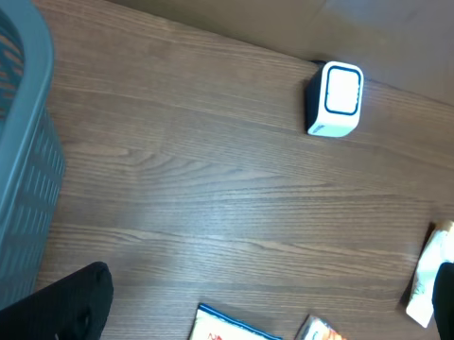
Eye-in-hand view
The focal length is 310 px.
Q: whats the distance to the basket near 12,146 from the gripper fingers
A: About 8.0 in straight-line.
